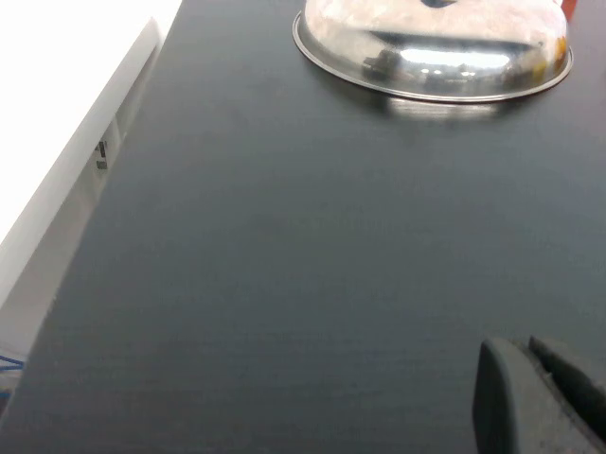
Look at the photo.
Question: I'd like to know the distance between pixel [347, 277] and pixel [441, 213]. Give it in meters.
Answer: Approximately 0.074 meters

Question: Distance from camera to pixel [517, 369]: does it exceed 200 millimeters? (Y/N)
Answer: N

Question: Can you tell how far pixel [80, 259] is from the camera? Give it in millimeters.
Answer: Approximately 279 millimeters

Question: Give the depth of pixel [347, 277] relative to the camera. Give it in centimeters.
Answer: Approximately 27.5 centimeters

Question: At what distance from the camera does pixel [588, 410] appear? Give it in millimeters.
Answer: Approximately 88 millimeters

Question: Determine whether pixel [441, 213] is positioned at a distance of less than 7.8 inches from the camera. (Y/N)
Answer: N

